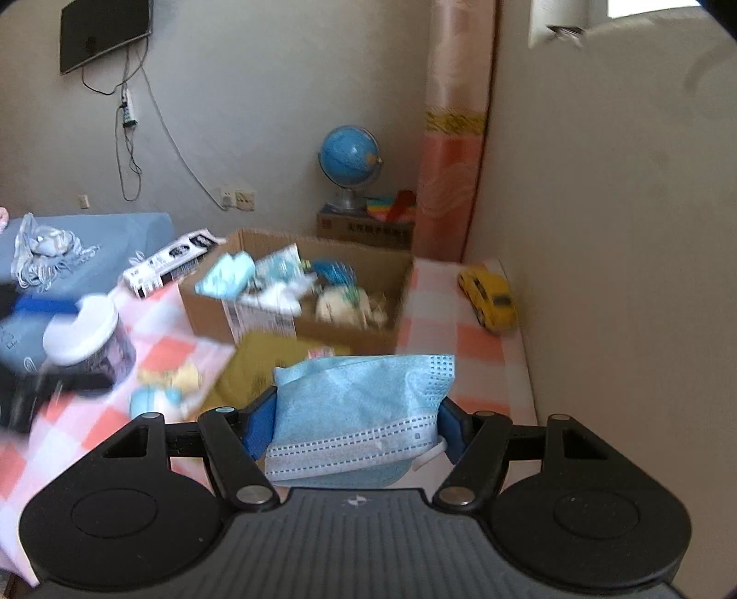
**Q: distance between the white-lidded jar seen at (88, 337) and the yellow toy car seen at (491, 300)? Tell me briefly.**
My estimate is 44.1 cm.

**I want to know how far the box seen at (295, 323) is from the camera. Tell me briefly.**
The depth is 30.1 cm.

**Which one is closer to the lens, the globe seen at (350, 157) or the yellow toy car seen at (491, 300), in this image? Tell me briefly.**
Going with the yellow toy car.

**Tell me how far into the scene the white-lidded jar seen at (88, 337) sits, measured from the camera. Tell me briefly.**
It's 25.9 cm away.

